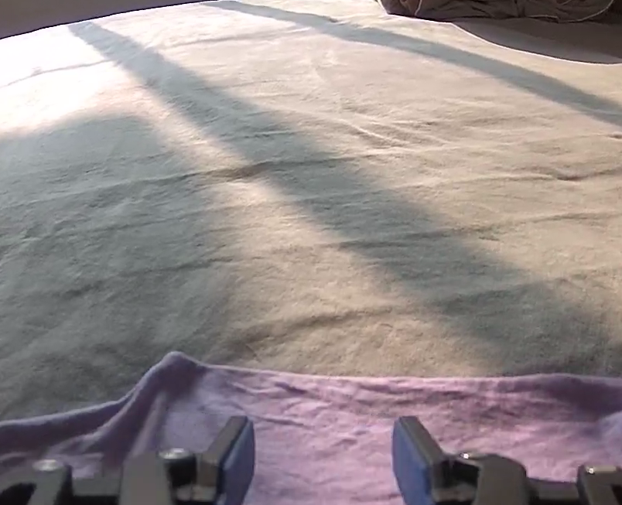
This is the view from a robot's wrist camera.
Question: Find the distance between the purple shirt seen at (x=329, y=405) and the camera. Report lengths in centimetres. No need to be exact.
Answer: 20 centimetres from the camera.

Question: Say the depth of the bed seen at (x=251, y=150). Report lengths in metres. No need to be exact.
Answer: It's 0.43 metres away.

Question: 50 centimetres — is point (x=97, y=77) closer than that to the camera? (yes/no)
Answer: No.

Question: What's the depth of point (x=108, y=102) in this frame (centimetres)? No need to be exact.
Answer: Somewhere near 58 centimetres.

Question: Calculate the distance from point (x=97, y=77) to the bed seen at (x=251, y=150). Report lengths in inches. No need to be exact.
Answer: Somewhere around 15 inches.

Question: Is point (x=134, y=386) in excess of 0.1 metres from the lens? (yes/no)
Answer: Yes.

